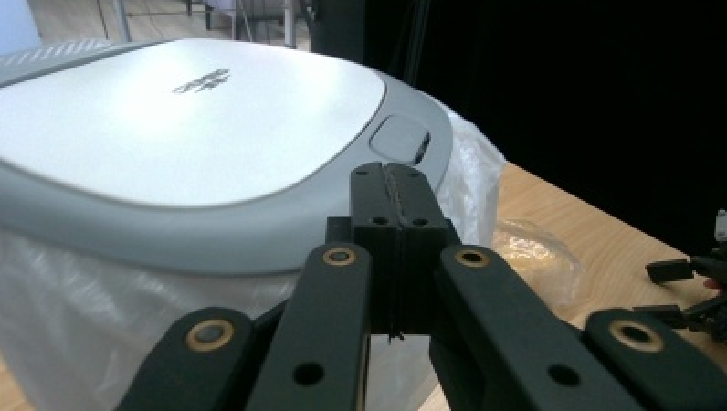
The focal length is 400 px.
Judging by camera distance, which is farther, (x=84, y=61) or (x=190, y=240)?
(x=84, y=61)

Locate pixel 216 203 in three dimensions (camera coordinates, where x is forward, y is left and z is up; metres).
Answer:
(0.116, 0.043, 0.001)

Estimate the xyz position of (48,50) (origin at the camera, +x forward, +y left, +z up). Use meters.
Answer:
(0.202, 0.164, 0.081)

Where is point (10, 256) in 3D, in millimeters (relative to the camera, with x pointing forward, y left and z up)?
(114, 104, -15)

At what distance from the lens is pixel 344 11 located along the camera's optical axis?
179.4 cm

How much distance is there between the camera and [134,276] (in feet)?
0.350

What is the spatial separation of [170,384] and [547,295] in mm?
453

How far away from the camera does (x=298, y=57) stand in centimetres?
23.2

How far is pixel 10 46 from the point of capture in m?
1.230

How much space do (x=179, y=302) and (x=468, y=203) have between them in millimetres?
124

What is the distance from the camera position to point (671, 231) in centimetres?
108.3

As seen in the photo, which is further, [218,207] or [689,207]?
[689,207]

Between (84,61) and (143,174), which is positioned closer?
(143,174)

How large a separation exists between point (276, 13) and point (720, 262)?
3016 millimetres

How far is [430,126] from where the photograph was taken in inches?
7.13

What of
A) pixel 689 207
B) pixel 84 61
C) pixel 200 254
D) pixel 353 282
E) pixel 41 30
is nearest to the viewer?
pixel 353 282

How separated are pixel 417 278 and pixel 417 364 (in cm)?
10.0

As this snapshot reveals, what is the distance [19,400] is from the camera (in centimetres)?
29.9

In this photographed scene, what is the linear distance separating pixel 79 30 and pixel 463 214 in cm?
378.0

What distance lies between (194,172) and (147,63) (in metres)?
0.107

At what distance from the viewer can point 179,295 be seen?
10.7 cm

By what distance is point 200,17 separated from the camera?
12.080 ft

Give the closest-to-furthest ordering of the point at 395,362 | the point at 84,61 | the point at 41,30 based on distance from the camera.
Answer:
the point at 395,362 < the point at 84,61 < the point at 41,30
